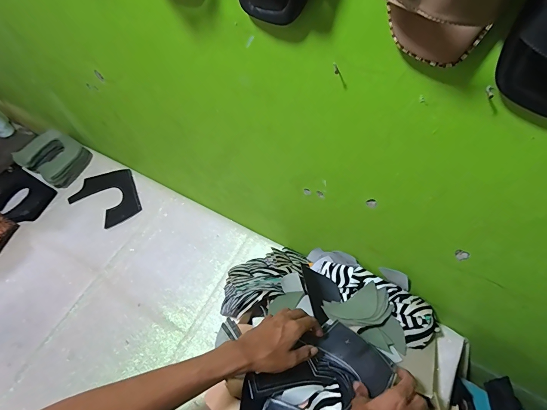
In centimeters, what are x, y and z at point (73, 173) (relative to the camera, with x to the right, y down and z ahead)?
(-55.5, -8.8, 90.2)

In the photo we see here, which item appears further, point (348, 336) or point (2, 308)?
point (2, 308)

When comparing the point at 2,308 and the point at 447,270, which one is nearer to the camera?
the point at 447,270

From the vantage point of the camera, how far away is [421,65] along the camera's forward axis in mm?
296

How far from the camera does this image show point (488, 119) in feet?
1.012

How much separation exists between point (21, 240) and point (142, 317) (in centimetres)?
38.0

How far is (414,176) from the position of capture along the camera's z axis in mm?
408

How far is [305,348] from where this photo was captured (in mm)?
501

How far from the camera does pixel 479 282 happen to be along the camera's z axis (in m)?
0.511

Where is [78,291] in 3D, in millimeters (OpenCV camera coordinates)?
(-448, 199, 745)

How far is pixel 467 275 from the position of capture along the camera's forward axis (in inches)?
20.02

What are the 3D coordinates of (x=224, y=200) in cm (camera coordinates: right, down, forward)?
(-11.7, -1.0, 77.8)

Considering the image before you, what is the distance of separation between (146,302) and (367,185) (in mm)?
554

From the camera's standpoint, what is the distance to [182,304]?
731mm

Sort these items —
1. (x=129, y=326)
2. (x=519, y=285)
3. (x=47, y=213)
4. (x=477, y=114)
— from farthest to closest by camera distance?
(x=47, y=213), (x=129, y=326), (x=519, y=285), (x=477, y=114)

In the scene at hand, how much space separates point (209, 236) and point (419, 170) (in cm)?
55.2

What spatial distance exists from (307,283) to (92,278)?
1.637 feet

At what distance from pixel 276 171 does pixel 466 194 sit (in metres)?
0.304

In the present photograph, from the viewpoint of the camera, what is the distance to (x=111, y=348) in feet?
2.225

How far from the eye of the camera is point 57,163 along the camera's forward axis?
898 mm

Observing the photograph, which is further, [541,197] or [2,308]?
[2,308]

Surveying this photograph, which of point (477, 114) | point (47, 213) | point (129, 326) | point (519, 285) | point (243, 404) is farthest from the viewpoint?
point (47, 213)

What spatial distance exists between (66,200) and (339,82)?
82.6cm
